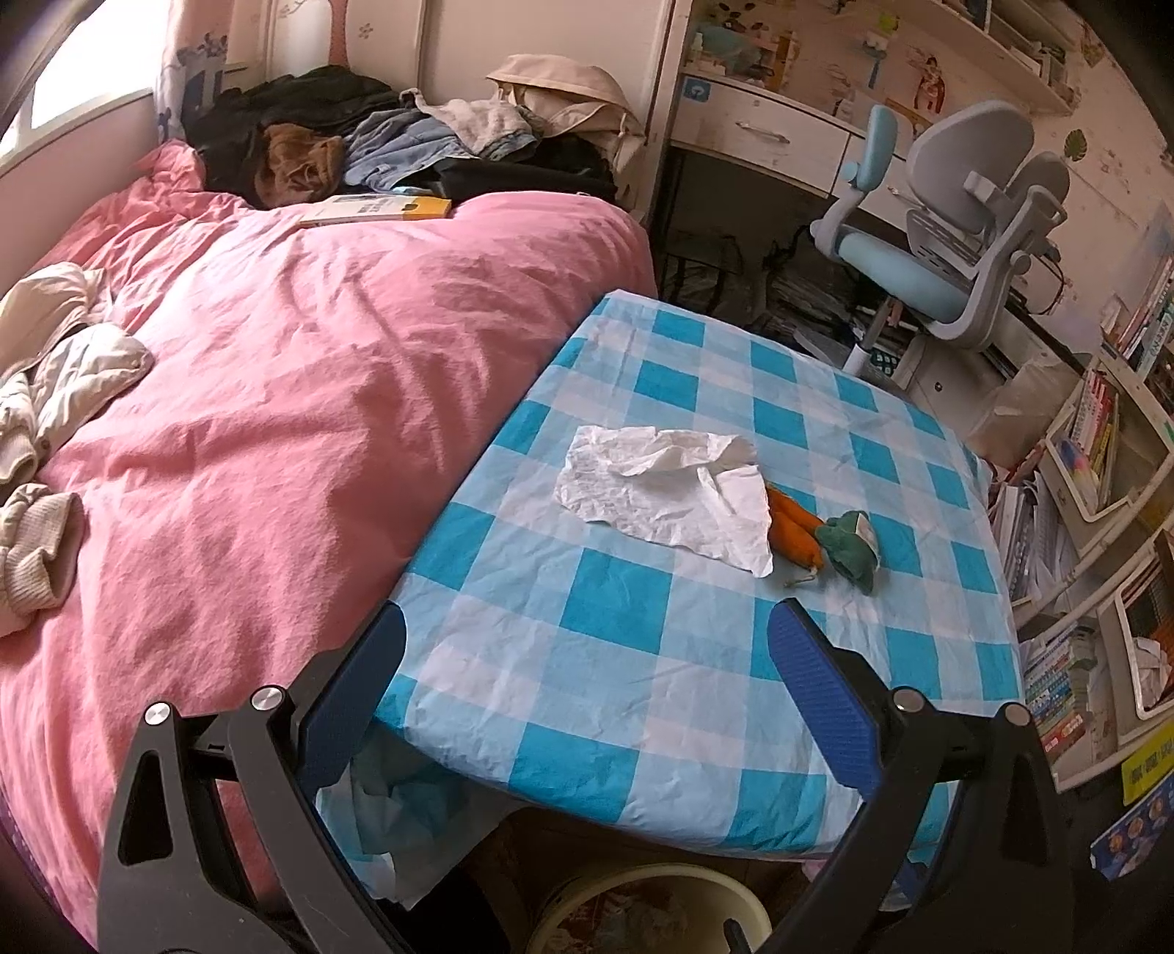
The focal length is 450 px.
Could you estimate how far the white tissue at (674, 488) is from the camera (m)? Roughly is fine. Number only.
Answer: 0.31
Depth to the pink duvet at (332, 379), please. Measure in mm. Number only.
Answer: 262
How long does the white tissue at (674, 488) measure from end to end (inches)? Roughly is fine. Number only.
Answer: 6
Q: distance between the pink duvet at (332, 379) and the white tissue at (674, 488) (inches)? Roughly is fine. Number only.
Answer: 10
